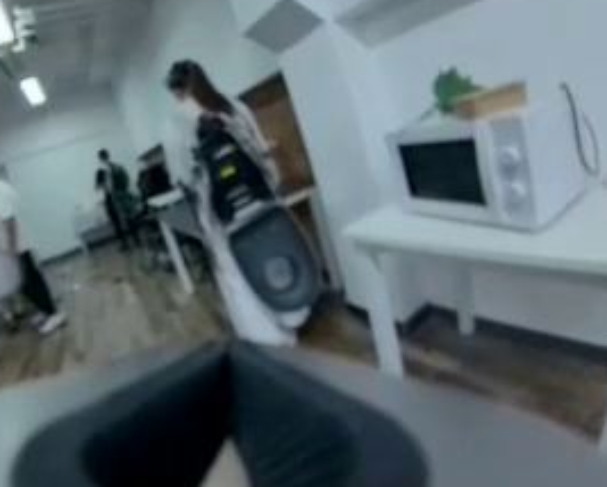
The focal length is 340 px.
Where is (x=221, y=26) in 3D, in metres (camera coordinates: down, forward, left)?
(-1.467, 1.968, 0.512)

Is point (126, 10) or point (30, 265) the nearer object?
point (30, 265)

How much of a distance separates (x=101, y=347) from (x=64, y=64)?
4663 mm

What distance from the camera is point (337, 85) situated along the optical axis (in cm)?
137.9

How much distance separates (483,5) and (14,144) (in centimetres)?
692.6

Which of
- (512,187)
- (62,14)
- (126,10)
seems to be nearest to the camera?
(512,187)

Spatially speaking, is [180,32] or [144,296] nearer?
[180,32]

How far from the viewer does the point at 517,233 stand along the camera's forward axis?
2.410 feet

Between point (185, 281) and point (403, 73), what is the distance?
7.993ft

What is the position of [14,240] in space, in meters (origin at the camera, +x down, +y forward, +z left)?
(0.076, 2.444, 2.590)

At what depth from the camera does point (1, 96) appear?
14.030ft

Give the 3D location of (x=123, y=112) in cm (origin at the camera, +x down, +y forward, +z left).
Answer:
(-237.0, 539.1, 328.1)

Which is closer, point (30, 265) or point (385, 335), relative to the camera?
point (385, 335)

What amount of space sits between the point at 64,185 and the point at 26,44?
3356 millimetres

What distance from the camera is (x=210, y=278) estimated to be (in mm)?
3114

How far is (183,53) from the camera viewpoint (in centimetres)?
260.1

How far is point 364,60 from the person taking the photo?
4.464ft

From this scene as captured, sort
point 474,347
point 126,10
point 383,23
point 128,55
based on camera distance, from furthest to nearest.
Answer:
point 128,55 > point 126,10 > point 474,347 > point 383,23

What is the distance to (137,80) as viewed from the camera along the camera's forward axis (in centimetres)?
410.6

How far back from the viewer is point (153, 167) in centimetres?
451.9

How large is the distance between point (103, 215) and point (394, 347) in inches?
237.12

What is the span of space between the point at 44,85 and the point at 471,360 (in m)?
6.995

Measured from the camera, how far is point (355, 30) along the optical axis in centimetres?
131.9
